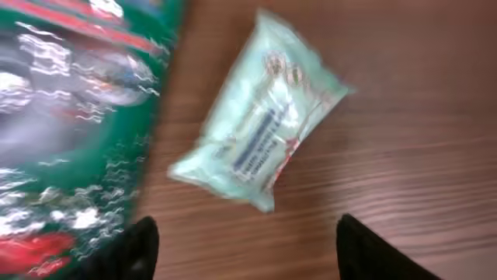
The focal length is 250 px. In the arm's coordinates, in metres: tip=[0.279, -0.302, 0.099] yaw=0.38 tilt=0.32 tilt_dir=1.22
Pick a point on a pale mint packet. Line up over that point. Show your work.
Pale mint packet: at (260, 117)
Going straight down, the gripper lands at: (222, 162)
Error right in the image ~ 0.026 m
Error up in the image ~ 0.032 m
Image right, in the arm's axes = (cos(yaw), sin(yaw)) = (cos(0.38), sin(0.38)) = (0.929, 0.371)
Image up, in the arm's axes = (-sin(yaw), cos(yaw)) = (-0.371, 0.929)
Move = error right * image right + error up * image up = 0.026 * (0.929, 0.371) + 0.032 * (-0.371, 0.929) = (0.012, 0.039) m
New position = tip + move = (0.279, -0.302) + (0.012, 0.039) = (0.291, -0.263) m
Distance to move = sqrt(0.012**2 + 0.039**2) = 0.041 m
Already lined up (within 0.02 m)? 0.041 >= 0.02, so no
